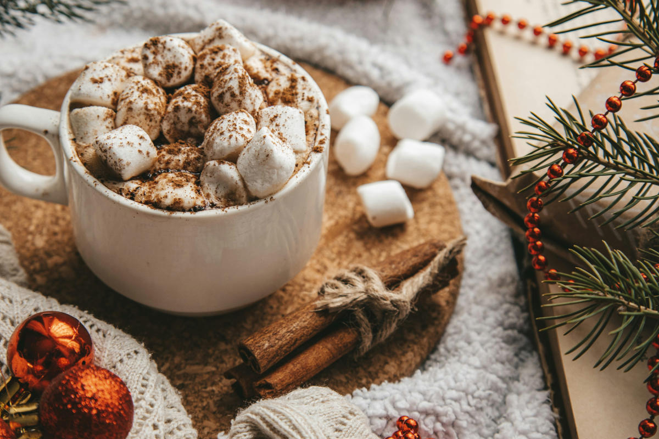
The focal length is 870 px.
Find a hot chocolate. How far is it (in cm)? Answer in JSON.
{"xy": [192, 121], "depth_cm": 28.8}
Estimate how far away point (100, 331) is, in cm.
29.8
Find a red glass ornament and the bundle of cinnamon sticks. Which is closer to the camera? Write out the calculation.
Red glass ornament: at (47, 348), depth ≈ 27.1 cm
Bundle of cinnamon sticks: at (317, 333), depth ≈ 31.1 cm
Compare the depths: 27.1 < 31.1
Closer: red glass ornament
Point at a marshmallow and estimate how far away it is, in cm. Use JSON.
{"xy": [171, 192], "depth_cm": 27.1}
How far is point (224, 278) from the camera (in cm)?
29.2
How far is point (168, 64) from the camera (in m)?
0.298
